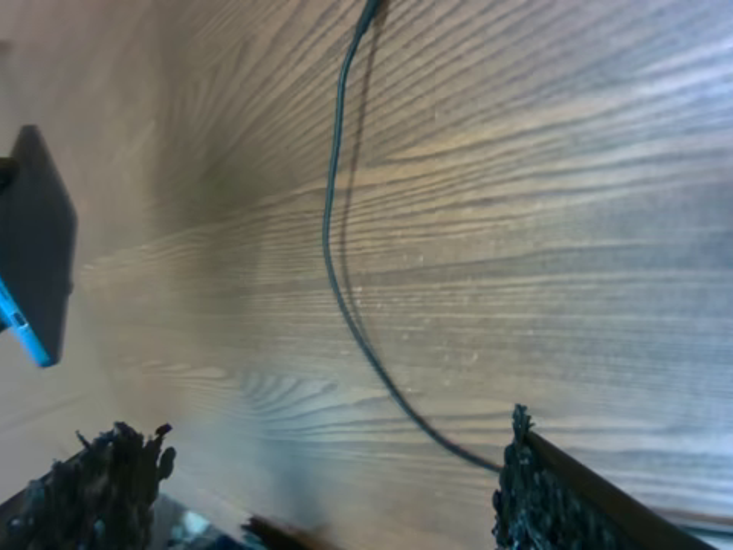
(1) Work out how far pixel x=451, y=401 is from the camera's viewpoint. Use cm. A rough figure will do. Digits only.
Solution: 34
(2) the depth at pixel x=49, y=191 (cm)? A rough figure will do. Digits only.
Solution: 30
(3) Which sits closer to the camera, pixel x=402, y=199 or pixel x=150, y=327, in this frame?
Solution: pixel x=402, y=199
